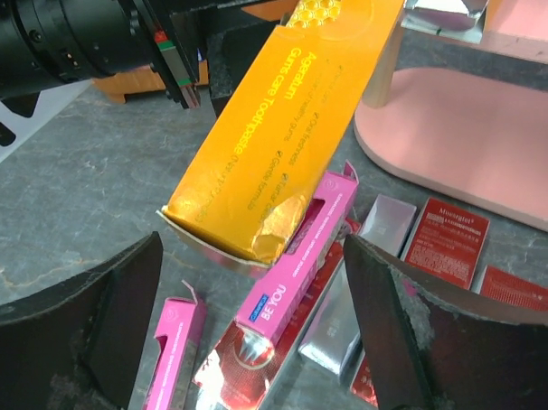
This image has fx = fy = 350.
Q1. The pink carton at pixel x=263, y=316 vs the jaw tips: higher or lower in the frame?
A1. lower

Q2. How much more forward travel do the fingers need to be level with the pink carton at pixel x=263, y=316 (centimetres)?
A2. 2.2 centimetres

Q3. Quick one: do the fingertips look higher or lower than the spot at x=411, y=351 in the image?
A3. higher

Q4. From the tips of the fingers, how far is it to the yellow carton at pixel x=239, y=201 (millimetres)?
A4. 50 millimetres

